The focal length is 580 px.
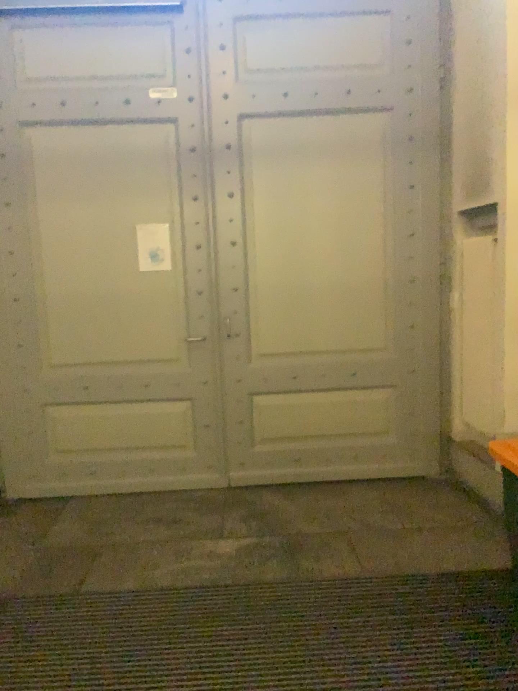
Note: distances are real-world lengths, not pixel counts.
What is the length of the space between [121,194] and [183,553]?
2249 millimetres

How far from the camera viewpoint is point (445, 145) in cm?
380

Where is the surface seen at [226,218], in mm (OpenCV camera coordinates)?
(-205, -784, 3805)

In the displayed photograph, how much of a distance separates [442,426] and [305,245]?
156 cm

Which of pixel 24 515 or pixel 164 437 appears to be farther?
pixel 164 437

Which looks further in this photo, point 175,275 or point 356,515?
point 175,275

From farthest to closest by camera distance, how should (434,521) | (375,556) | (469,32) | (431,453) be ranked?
(431,453) > (469,32) > (434,521) > (375,556)

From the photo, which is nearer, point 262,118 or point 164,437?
point 262,118

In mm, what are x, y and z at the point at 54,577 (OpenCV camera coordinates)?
(-1013, 1191, 2877)

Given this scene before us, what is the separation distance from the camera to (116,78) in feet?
12.1

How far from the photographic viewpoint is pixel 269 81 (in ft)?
12.2

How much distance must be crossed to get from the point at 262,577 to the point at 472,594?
0.96 m

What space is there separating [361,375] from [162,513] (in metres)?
1.59

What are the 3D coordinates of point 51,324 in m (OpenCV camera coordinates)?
(-1.38, -0.09, 3.87)

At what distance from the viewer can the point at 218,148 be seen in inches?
147

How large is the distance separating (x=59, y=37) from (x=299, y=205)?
6.04 feet

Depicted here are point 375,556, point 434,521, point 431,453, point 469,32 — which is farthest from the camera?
point 431,453

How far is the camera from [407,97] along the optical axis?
3.74 metres

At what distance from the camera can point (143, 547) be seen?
3133 millimetres

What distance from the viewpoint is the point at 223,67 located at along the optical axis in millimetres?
3686

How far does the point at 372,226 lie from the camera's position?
3844mm

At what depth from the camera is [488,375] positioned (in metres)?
3.51

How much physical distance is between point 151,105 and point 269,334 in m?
1.67
